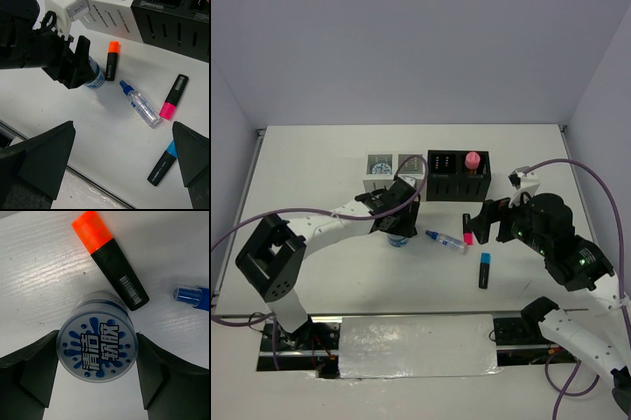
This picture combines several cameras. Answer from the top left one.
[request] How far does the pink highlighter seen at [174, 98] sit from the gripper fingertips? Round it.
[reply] 0.24 meters
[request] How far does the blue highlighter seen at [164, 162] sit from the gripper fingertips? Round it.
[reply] 0.23 meters
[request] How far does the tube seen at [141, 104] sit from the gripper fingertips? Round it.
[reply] 0.23 meters
